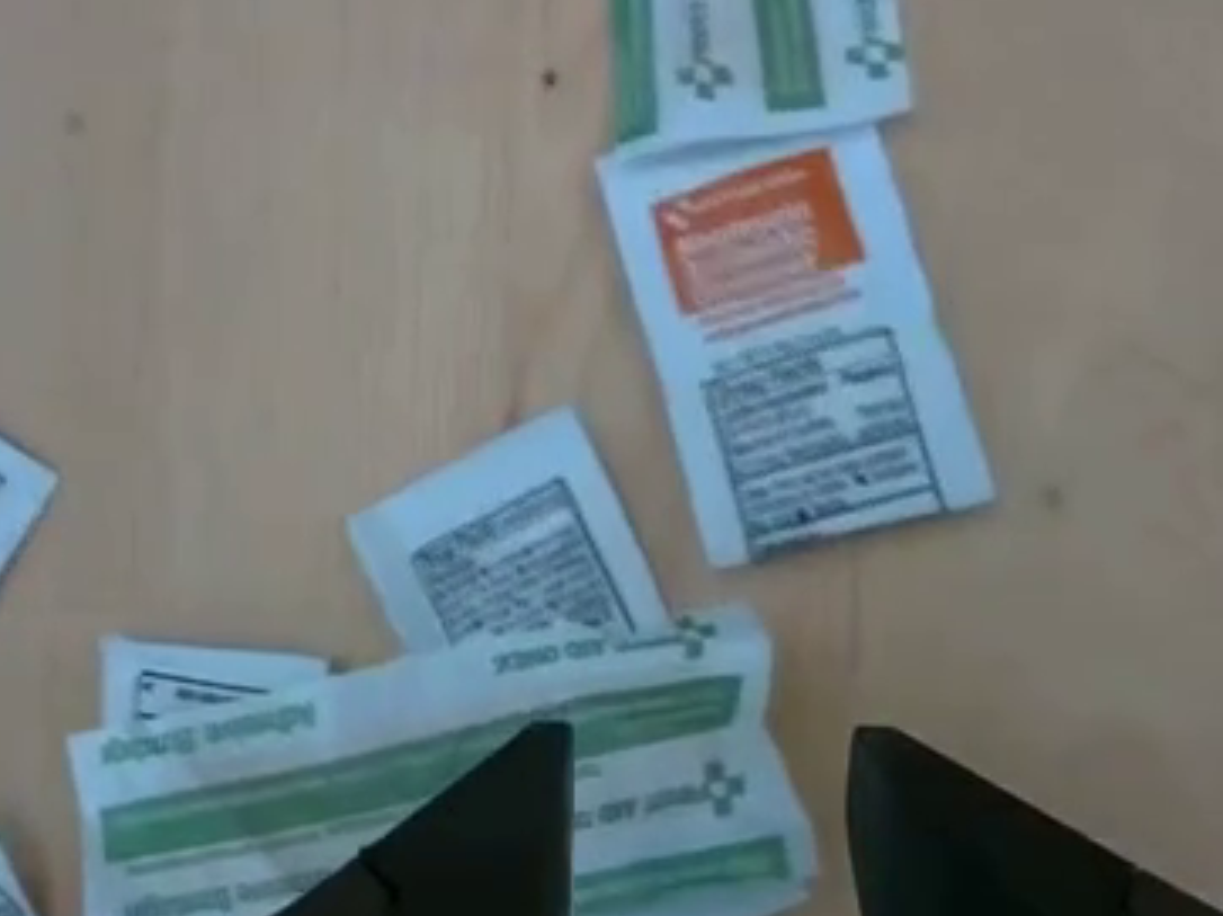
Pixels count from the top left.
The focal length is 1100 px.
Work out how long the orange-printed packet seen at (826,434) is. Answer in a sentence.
The longest measurement of the orange-printed packet seen at (826,434) is around 4.7 centimetres.
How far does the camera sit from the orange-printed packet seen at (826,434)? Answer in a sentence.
Looking through the camera, the orange-printed packet seen at (826,434) is about 12.5 centimetres away.
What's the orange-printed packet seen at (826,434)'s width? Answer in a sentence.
The estimated width of the orange-printed packet seen at (826,434) is 3.2 centimetres.
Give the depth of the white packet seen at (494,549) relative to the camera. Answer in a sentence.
Relative to the camera, the white packet seen at (494,549) sits at a depth of 13.2 centimetres.
